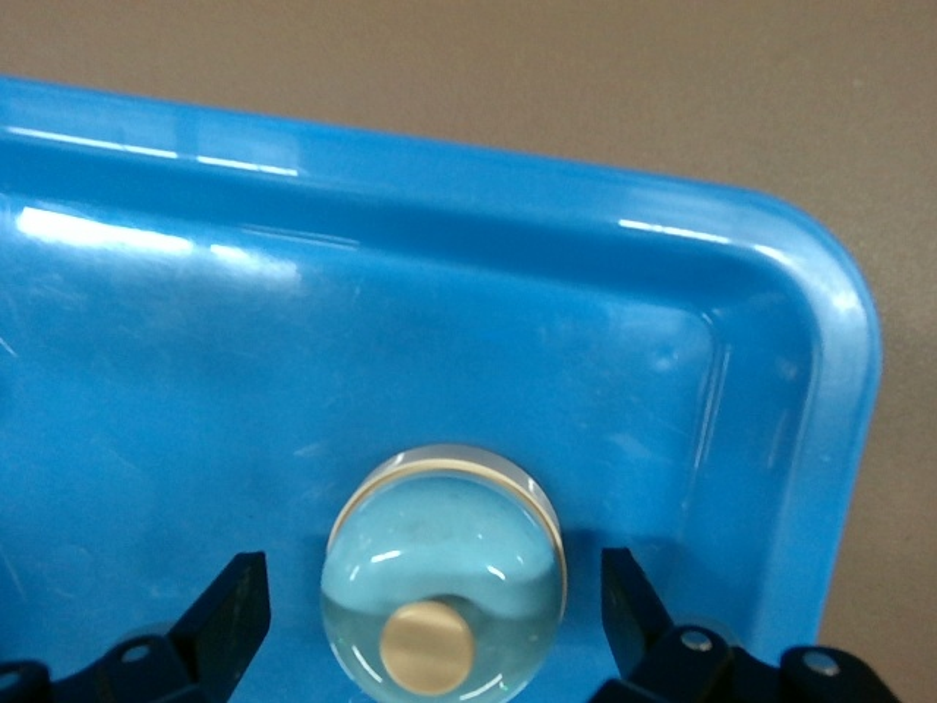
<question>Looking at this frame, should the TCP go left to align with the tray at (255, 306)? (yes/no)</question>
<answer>yes</answer>
